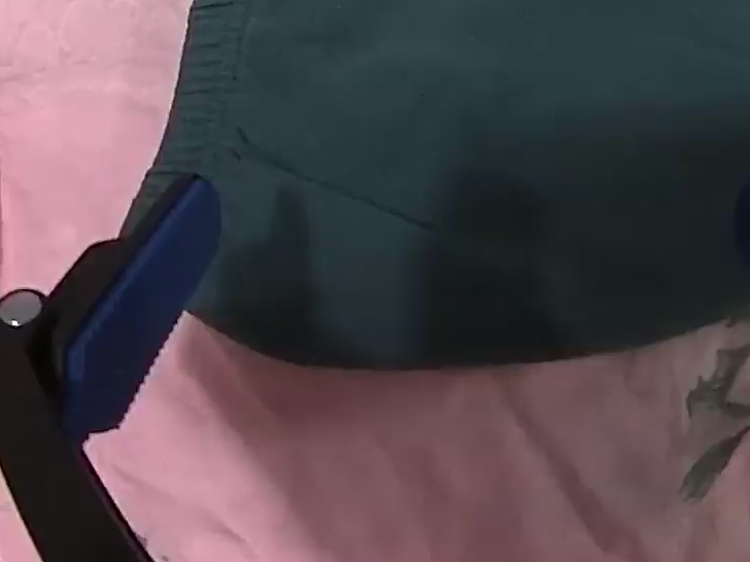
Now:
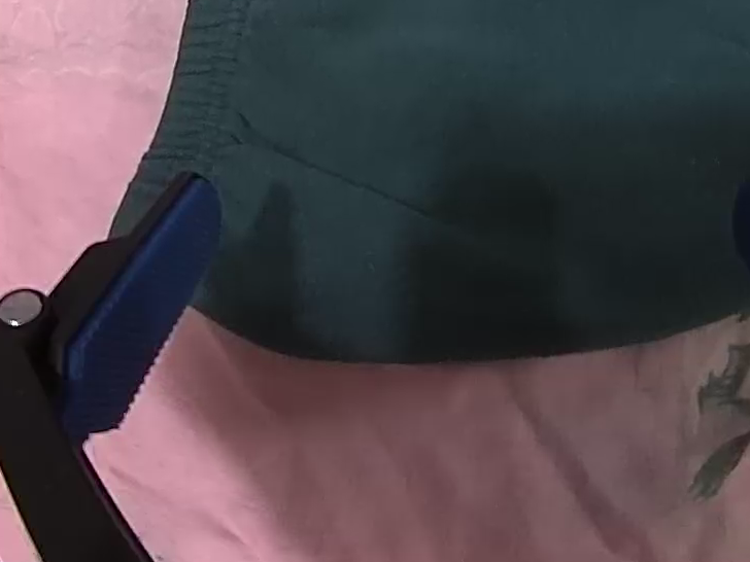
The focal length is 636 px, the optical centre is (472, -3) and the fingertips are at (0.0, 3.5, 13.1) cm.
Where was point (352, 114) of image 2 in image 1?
[344, 127]
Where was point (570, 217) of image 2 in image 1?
[557, 225]
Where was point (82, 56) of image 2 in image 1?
[87, 72]
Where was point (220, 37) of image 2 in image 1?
[220, 56]
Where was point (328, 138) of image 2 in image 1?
[320, 150]
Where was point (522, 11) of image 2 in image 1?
[509, 24]
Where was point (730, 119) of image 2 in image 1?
[718, 127]
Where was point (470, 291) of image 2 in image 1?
[461, 296]
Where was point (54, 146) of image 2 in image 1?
[60, 160]
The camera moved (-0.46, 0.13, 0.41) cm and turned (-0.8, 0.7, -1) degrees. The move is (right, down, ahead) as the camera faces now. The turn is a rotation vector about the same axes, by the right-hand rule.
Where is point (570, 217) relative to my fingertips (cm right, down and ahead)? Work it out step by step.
Match in image 1: (557, 225)
Lens distortion: small
With the camera's turn undone = (557, 225) rotated by (0.8, -0.7, 1) degrees = (545, 216)
Disparity in x = 545 - 570 = -25 px
Pixels from centre = 545 - 472 = 73 px
Depth = (focal length * move right - pixels from centre * move ahead) / disparity = (636 * (-0.46) - 73 * 0.41) / (-25) = (-292.56 - 29.93) / (-25) = -322.49 / (-25) = 12.9 cm
Right of the camera ≈ 2.1 cm
Down from the camera ≈ 4.7 cm
From the fingertips = (right, down, depth) - fingertips = (2.1, 4.7, 12.9) - (0.0, 3.5, 13.1) = (2.1, 1.2, -0.2) cm
Between the fingers? maybe
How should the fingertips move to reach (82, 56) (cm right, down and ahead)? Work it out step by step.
Match in image 1: (87, 72)
Lens distortion: too large to triangulate
Depth by eye ≈ 19.1 cm
Right of the camera ≈ -13.6 cm
Down from the camera ≈ 2.0 cm
From the fingertips = (right, down, depth) - fingertips = (-13.6, 2.0, 19.1) - (0.0, 3.5, 13.1) = (-13.6, -1.5, 6.0) cm
Between the fingers? no
